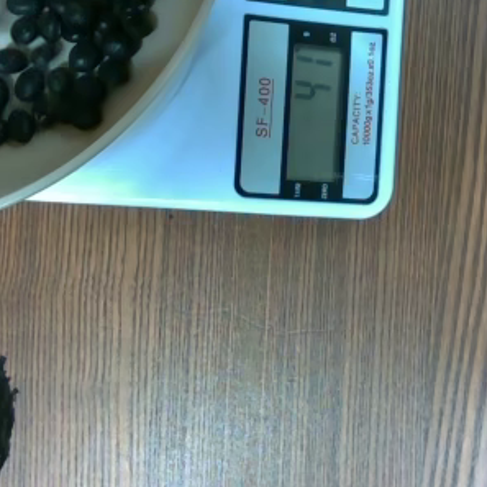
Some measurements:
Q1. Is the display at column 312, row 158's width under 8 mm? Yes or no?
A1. no

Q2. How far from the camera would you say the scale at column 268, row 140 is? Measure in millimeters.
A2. approx. 200 mm

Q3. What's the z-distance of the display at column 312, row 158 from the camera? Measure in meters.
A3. approx. 0.203 m

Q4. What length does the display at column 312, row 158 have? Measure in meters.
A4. approx. 0.051 m

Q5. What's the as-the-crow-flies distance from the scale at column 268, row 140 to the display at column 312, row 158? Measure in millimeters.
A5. approx. 18 mm

